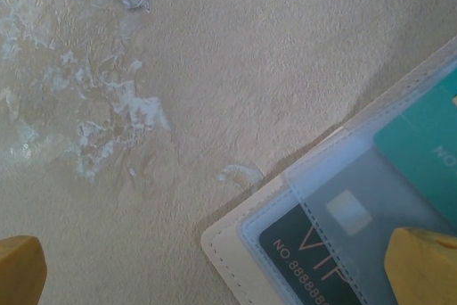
1. In the left-right direction, how far is the dark VIP credit card near [320, 251] from the fingers?
A) left 3 cm
B) right 3 cm
B
2. What up/down adjustment of the end effector, in its own frame, centers it on the teal chip card near [453, 140]?
A) down 3 cm
B) up 3 cm
B
3. Say whether the arm needs to shift left or right to align with the teal chip card near [453, 140].
A) right
B) left
A
